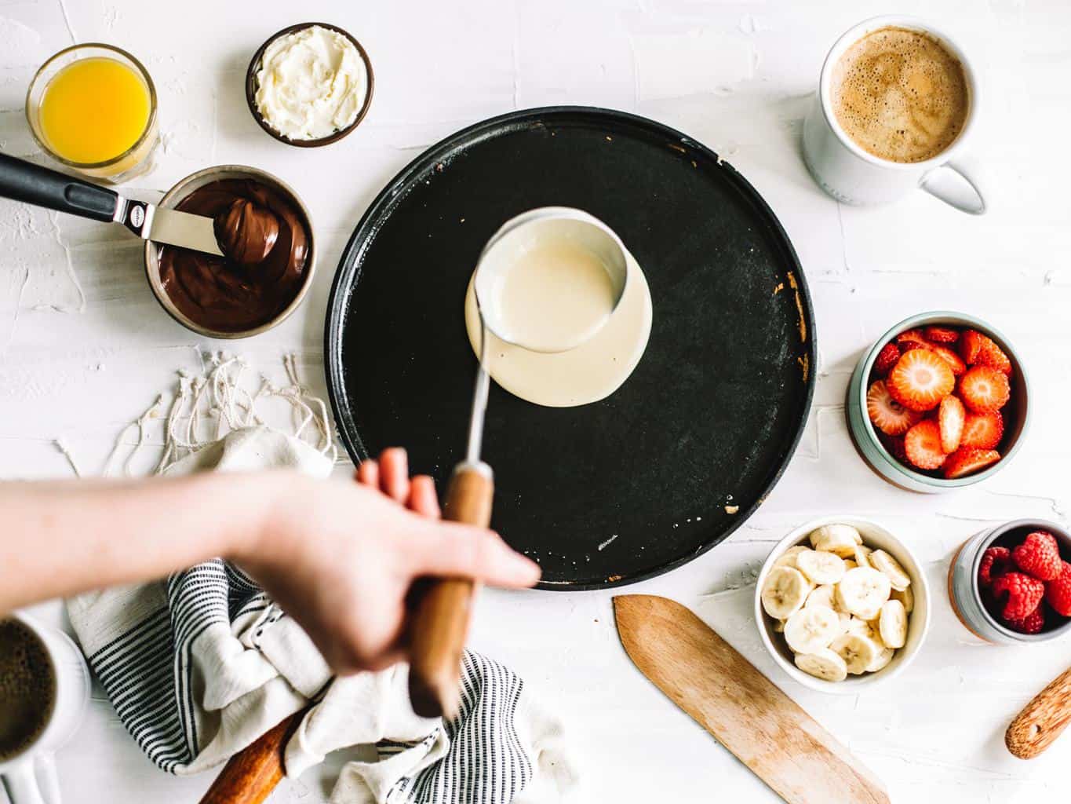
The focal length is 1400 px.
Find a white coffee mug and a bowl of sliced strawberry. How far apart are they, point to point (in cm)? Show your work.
White coffee mug: at (878, 172), depth ≈ 78.4 cm
Bowl of sliced strawberry: at (939, 402), depth ≈ 79.5 cm
Offset in the image plane ≈ 13.5 cm
Depth offset = 79.5 - 78.4 = 1.1 cm
Distance = √(offset in the image plane² + depth offset²) = √(13.5² + 1.1²) = 13.5 cm
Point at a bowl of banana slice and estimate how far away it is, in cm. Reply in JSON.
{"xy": [841, 604], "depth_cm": 78.7}
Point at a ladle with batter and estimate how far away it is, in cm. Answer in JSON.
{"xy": [529, 314], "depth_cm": 79.9}
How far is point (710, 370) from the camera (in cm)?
81.6
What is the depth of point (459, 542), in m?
0.583
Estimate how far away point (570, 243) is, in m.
0.799
